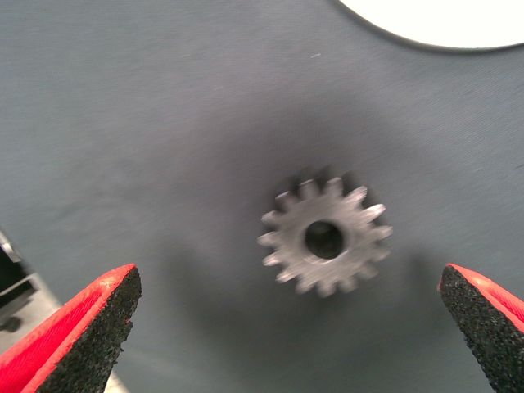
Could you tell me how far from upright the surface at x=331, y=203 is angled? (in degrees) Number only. 80
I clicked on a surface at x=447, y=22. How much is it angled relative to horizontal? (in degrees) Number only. 6
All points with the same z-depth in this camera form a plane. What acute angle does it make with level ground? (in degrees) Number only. 18
